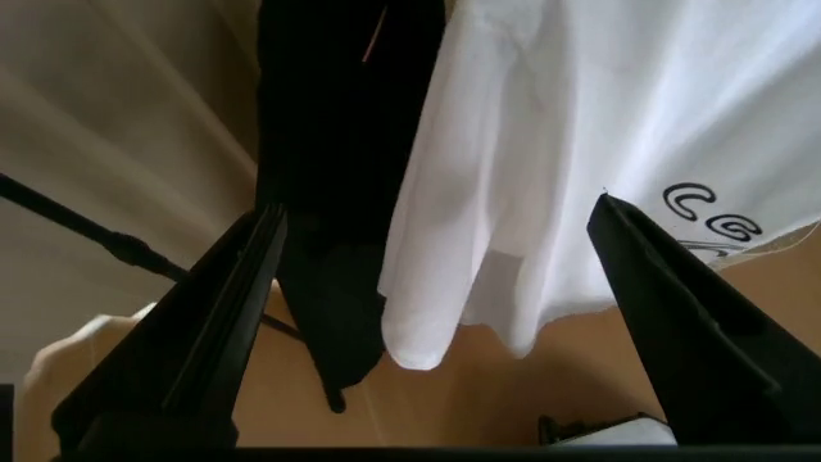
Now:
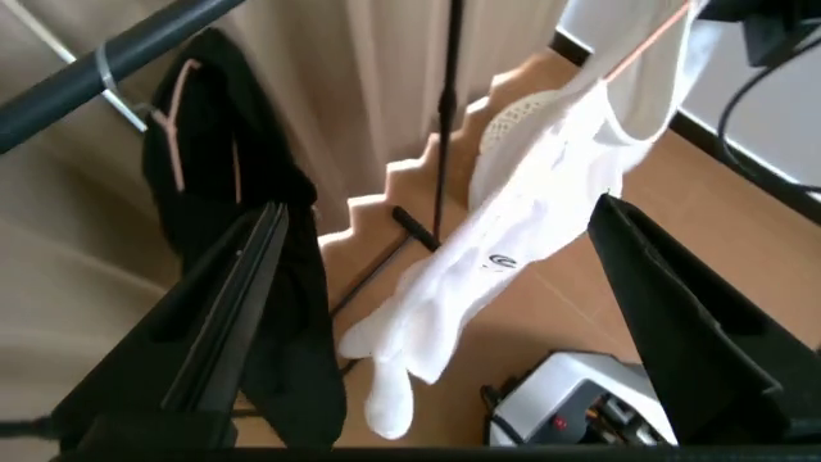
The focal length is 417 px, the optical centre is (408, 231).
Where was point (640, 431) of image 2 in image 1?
out of view
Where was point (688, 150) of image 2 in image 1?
out of view
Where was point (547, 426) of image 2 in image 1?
out of view
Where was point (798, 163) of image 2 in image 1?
out of view
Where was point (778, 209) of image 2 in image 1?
out of view
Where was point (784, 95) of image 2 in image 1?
out of view
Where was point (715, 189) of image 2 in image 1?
out of view
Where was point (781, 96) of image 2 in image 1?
out of view
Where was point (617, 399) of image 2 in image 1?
out of view
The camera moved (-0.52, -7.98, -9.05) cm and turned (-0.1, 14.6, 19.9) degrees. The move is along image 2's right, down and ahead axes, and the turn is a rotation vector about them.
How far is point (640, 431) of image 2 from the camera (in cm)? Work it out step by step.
Same point in image 1: out of view, so can't triangulate
Depth by eye ~ 104.3 cm
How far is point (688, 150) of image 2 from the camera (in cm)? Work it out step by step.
Same point in image 1: out of view, so can't triangulate
Depth by eye ~ 155.2 cm
